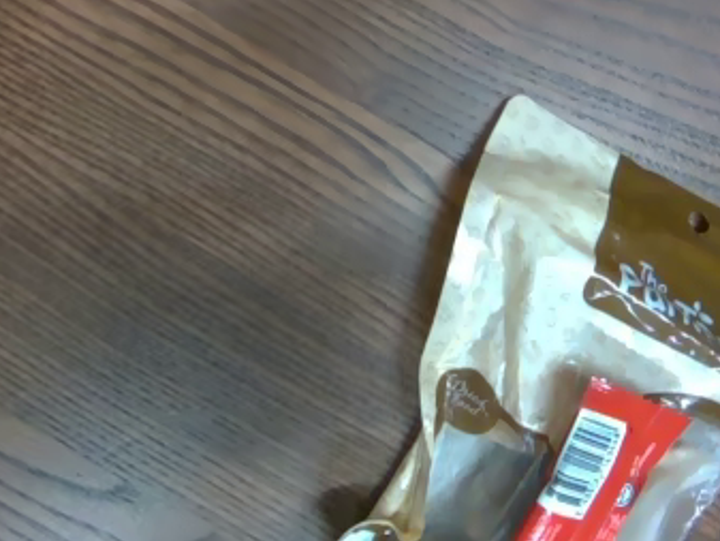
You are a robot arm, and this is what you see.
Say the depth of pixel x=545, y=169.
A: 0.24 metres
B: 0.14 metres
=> A
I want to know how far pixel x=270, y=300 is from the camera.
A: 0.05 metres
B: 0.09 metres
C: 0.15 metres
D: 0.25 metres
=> D
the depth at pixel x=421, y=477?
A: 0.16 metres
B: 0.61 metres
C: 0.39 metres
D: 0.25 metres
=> D
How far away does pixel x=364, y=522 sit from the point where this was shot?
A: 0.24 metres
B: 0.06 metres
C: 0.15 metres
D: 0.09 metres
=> A
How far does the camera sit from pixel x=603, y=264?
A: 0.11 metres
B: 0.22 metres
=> B
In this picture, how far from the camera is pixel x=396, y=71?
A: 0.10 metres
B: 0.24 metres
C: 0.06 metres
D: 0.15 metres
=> B
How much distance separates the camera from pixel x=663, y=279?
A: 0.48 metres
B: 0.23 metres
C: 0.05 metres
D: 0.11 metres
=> B
